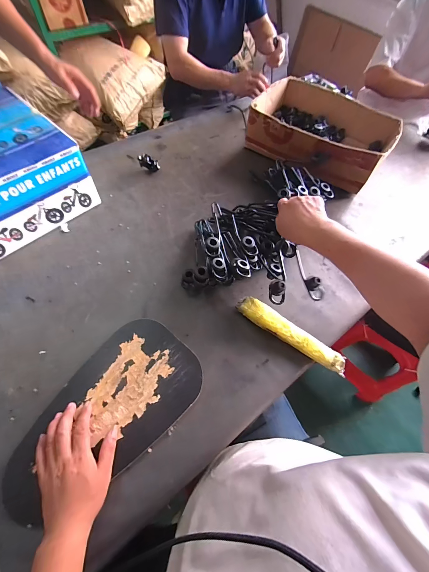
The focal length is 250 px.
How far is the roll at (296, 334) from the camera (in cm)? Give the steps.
Opposite edges: (240, 301), (344, 370)
Physical span: about 26.6 cm
Apparent span = sqrt((344 - 240)^2 + (370 - 301)^2) = 125 px
Depth = focal length * physical span / apparent span = 250 * 26.6 / 125 = 53.2 cm
